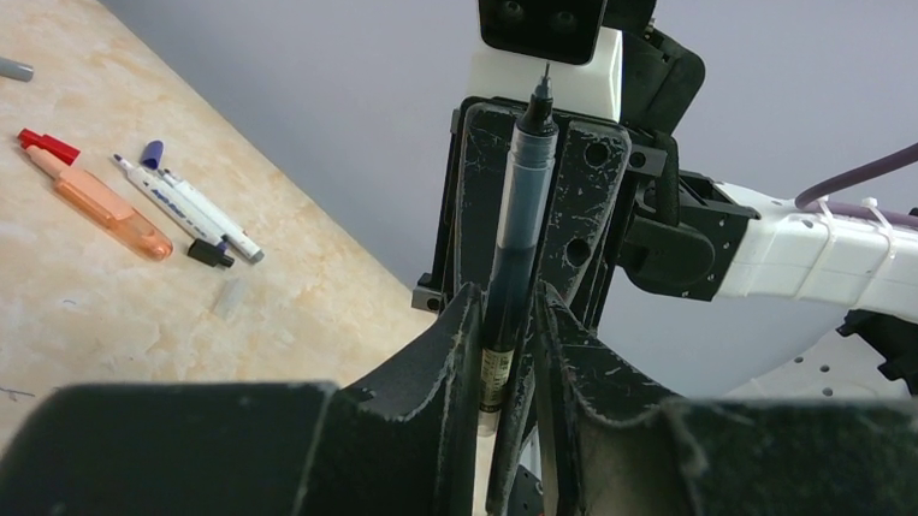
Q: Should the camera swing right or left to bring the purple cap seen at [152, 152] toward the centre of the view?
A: left
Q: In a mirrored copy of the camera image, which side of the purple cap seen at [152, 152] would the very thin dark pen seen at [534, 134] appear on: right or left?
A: left
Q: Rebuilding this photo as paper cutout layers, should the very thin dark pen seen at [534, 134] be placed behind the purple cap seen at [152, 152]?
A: no
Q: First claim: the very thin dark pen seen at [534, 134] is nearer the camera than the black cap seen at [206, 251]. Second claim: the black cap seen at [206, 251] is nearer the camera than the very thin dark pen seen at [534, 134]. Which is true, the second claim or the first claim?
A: the first claim
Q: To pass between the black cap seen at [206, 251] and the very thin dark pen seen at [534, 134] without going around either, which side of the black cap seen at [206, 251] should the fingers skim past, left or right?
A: right
